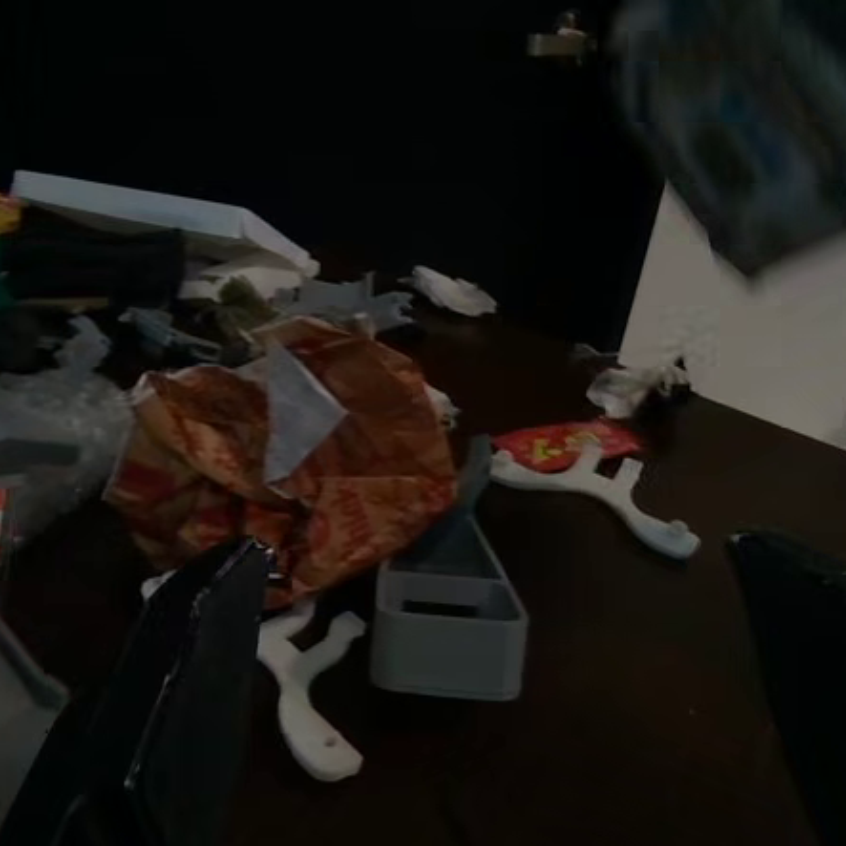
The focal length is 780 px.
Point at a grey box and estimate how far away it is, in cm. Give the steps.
Position in the image: (449, 625)
Opposite edges: (377, 599), (526, 613)
Size in the image = √((526 − 377)² + (613 − 599)²) = 150 px
True size ≈ 5.0 cm
Depth = focal length × true size / size in the image = 780 × 5.0 / 150 = 26.0 cm
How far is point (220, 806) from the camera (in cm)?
8.3
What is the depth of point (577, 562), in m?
0.331
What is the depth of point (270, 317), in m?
0.471
